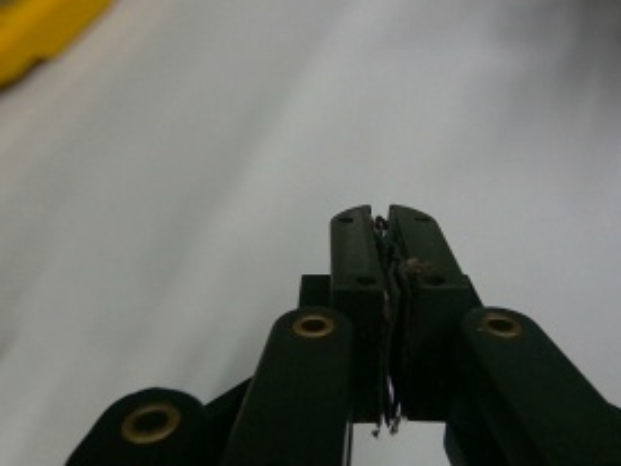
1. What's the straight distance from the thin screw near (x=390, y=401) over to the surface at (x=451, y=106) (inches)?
7.2
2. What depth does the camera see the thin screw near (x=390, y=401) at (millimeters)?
85
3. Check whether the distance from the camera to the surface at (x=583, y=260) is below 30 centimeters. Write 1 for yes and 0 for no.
1
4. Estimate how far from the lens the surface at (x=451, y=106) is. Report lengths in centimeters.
23.3
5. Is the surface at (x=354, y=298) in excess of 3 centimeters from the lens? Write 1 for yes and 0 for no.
1
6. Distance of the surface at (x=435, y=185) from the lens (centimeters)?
21.0
